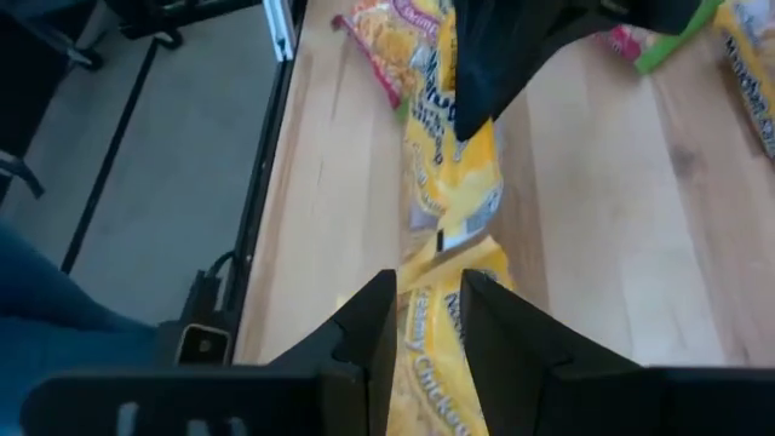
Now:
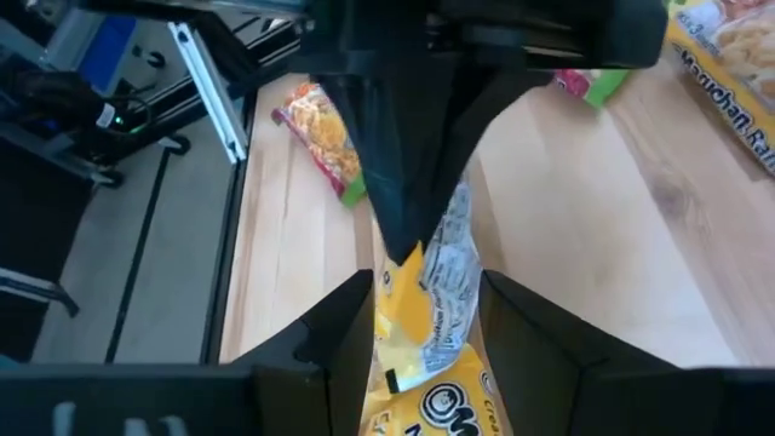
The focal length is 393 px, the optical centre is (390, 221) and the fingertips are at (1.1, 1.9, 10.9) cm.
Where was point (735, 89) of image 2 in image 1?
[763, 79]
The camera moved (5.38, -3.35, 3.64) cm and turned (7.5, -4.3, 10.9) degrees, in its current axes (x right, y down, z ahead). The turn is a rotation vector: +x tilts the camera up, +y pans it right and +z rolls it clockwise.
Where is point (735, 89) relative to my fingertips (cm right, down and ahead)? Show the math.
In image 1: (763, 79)
Lens distortion: small
Without the rotation = (763, 79) rotated by (-7.5, 4.3, -10.9) degrees = (771, 55)
Parallax in x = 771 - 735 = 36 px
Pixels from centre = 771 - 390 = 381 px
Depth = (focal length * move right - pixels from centre * move ahead) / parallax = (393 * 5.38 - 381 * 3.64) / 36 = (2114.34 - 1386.84) / 36 = 727.5 / 36 = 20.2 cm
Right of the camera: about 18.0 cm
Down from the camera: about -6.9 cm
Offset = (right, down, depth) - fingertips = (18.0, -6.9, 20.2) - (1.1, 1.9, 10.9) = (16.9, -8.8, 9.3) cm
Between the fingers? no
